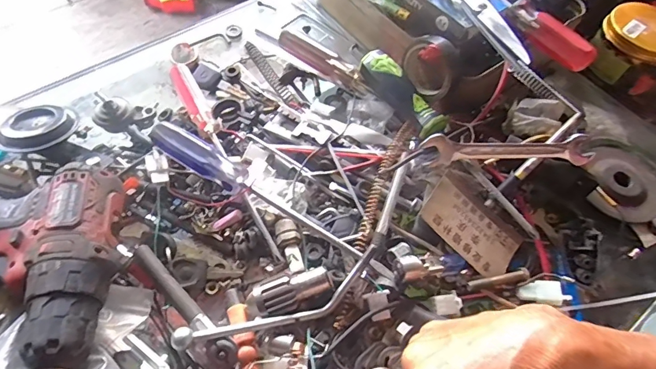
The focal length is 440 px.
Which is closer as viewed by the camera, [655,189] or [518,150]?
[518,150]

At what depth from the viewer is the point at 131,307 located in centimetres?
32.4

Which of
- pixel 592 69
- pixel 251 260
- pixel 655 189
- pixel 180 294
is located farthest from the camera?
pixel 592 69

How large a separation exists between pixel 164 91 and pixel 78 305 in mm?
246

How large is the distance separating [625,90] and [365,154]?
12.59 inches

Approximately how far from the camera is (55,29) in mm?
1976

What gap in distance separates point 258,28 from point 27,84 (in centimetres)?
181.5

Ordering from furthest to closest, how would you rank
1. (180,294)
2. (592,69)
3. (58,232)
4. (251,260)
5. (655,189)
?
(592,69)
(655,189)
(251,260)
(180,294)
(58,232)

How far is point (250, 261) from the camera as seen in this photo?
14.23 inches

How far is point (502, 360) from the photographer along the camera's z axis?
24.7 cm

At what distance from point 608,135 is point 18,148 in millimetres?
561

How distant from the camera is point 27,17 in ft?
6.58

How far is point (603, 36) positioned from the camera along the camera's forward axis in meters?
0.48

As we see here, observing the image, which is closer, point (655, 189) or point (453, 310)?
point (453, 310)

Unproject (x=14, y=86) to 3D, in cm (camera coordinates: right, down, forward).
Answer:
(-130.9, -41.0, 182.3)

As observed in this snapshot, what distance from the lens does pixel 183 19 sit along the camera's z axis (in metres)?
1.97

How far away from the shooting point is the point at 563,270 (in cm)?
37.7

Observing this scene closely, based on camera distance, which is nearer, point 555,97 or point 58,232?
point 58,232

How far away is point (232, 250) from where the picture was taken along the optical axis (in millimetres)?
357

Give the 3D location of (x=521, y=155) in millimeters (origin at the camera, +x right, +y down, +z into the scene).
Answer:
(166, -25, 373)

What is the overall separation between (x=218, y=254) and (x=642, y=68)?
48.8cm

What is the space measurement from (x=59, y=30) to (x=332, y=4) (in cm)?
196.8

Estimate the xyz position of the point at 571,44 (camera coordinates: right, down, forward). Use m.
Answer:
(0.225, -0.129, 0.402)
